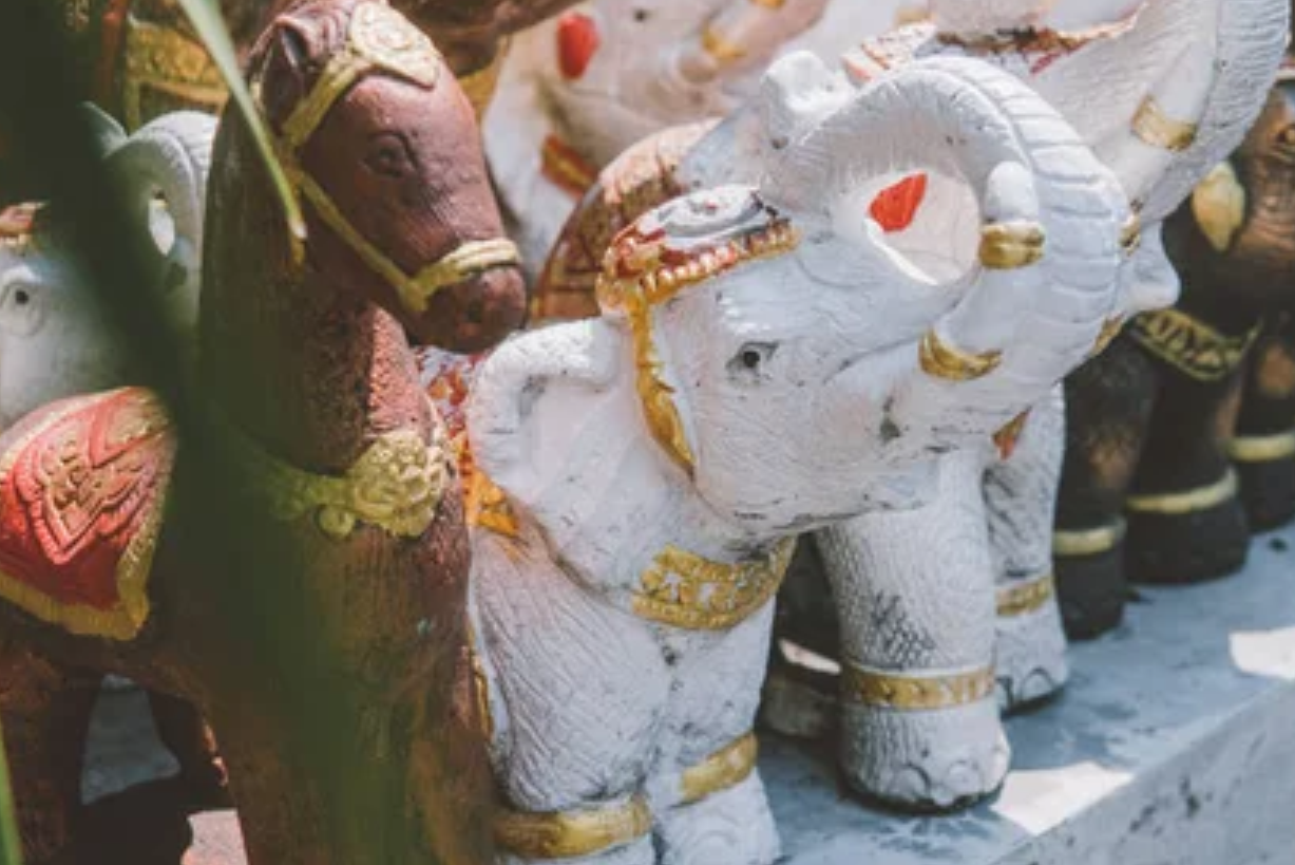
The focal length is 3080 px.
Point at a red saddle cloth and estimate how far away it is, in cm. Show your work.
Pixel: (80, 514)
Endpoints: (45, 619), (118, 391)
Size in pixels = sqrt((118 - 45)^2 + (619 - 391)^2) = 239 px
Real size: about 8.9 cm
Distance from the camera = focal length * real size / size in pixels = 3080 * 8.9 / 239 = 114.7 cm
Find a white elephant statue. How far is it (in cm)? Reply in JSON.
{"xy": [758, 461], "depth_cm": 117.6}
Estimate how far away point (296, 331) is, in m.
1.067
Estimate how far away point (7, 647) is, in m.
1.189
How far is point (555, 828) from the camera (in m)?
1.226
